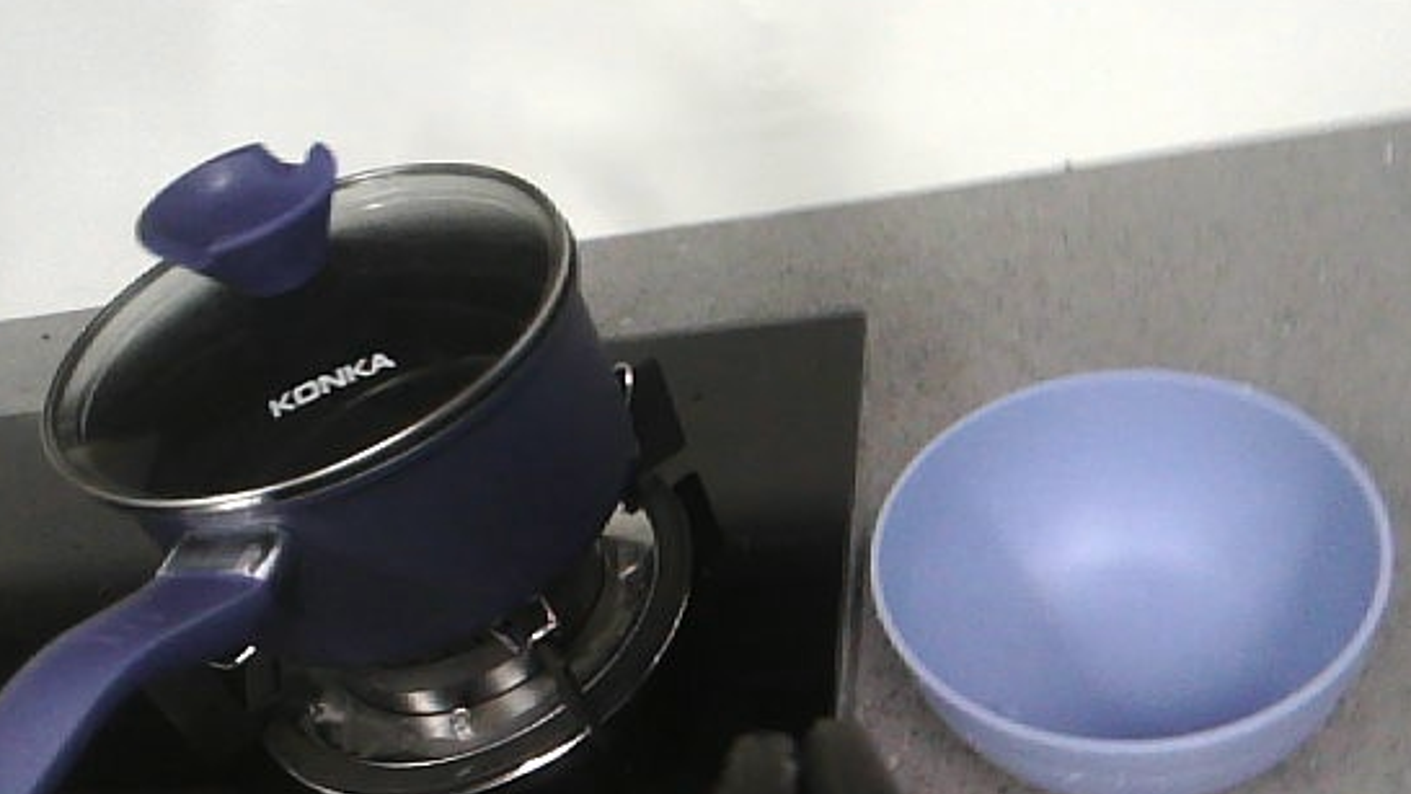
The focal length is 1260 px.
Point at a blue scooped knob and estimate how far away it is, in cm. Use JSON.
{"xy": [241, 205], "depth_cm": 38.7}
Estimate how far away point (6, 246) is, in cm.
73.5
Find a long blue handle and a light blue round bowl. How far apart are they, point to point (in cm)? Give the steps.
Long blue handle: pixel (104, 689), depth ~ 30.1 cm
Light blue round bowl: pixel (1135, 585), depth ~ 44.5 cm
Offset across the image ~ 28.1 cm
Depth offset = 44.5 - 30.1 = 14.4 cm
Straight-line distance = sqrt(offset across the image**2 + depth offset**2) = sqrt(28.1**2 + 14.4**2) = 31.6 cm
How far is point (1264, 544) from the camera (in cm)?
42.8
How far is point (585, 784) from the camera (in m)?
0.438
